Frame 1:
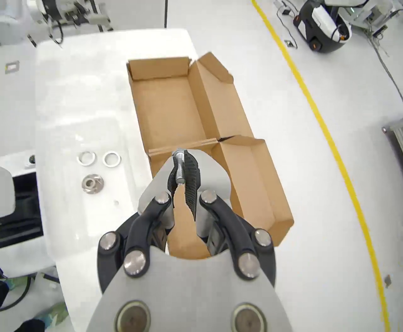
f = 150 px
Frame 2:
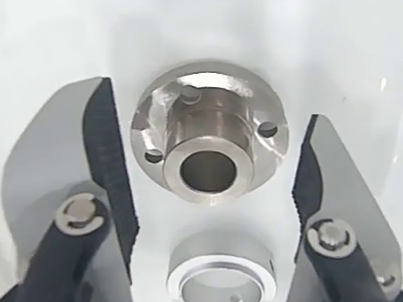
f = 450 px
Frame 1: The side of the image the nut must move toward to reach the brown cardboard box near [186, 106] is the right.
